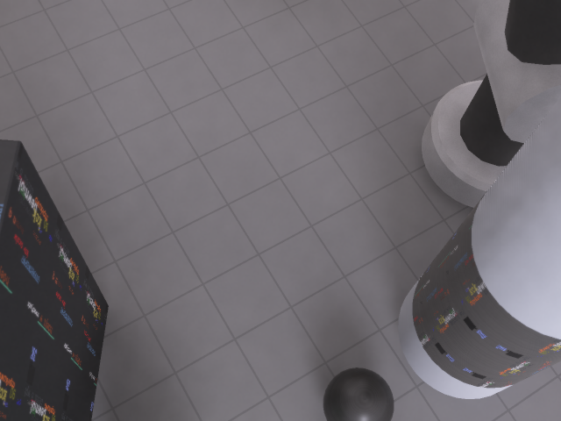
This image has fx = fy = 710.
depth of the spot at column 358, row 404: 0.40 m
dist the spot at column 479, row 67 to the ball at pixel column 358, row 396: 0.29 m
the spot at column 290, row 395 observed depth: 0.45 m
